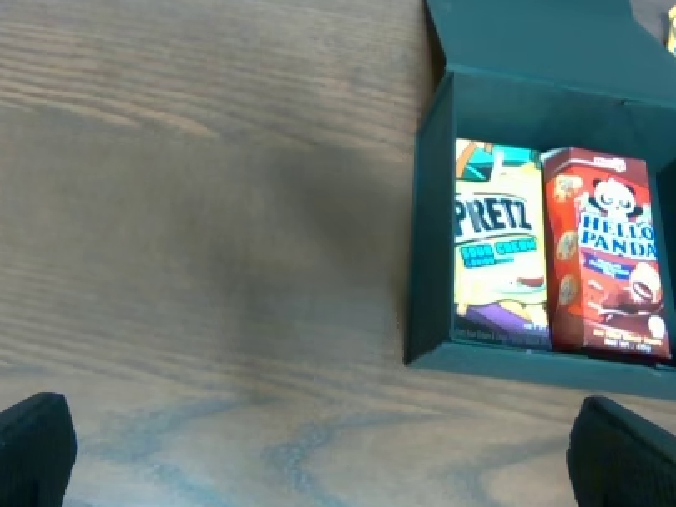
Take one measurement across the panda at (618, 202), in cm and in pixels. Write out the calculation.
Actual size ≈ 3.3 cm
Opposite edges: (594, 190), (639, 213)
Size in the image = √((639 − 594)² + (213 − 190)²) = 51 px
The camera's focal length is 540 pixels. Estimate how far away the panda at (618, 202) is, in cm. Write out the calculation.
Depth = focal length × actual size ÷ size in the image = 540 × 3.3 ÷ 51 = 34.9 cm
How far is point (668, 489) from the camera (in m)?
0.07
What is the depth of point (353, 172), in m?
0.41
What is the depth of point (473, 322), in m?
0.33
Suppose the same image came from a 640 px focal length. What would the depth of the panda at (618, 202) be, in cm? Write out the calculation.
Depth = focal length × actual size ÷ size in the image = 640 × 3.3 ÷ 51 = 41.4 cm
